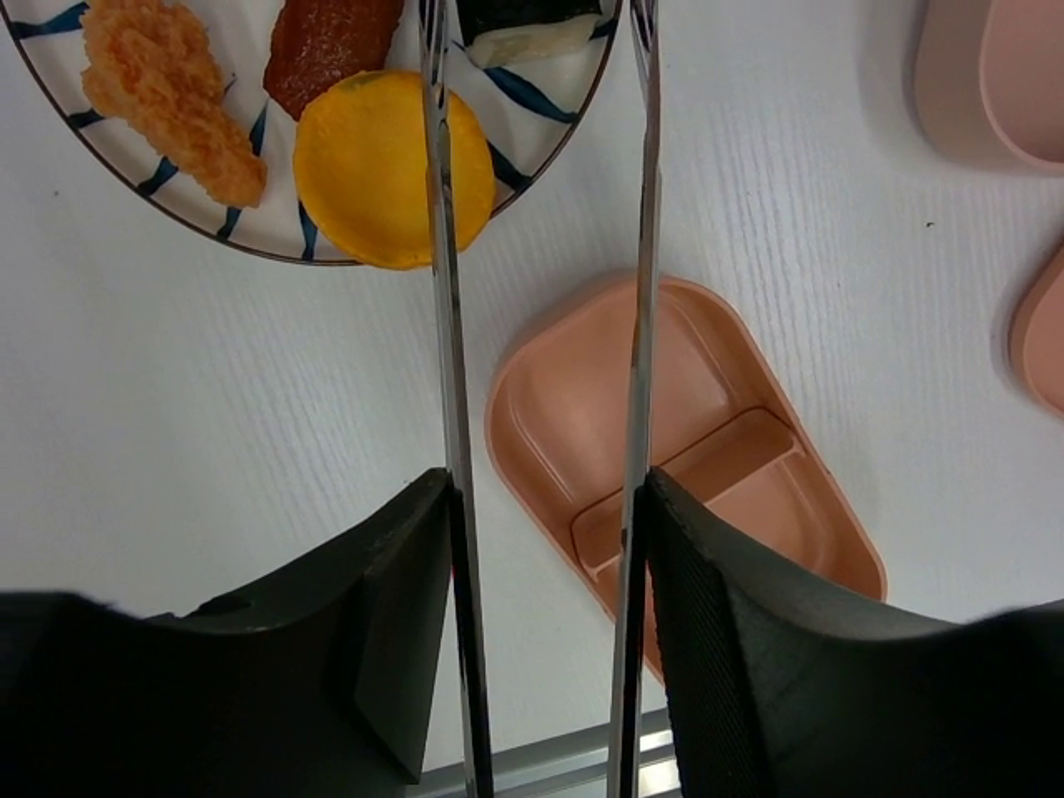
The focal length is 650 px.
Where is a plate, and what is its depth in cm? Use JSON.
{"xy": [529, 107], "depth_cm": 23.1}
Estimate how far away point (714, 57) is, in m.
0.238
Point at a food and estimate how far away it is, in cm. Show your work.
Pixel: (326, 40)
Edge pixels: (270, 59), (384, 59)
Apparent span = 384 - 270 = 114 px
Actual span: about 3.7 cm
Distance from the camera = focal length * actual span / apparent span = 650 * 3.7 / 114 = 21.1 cm
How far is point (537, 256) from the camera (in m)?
0.255
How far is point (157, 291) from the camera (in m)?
0.250
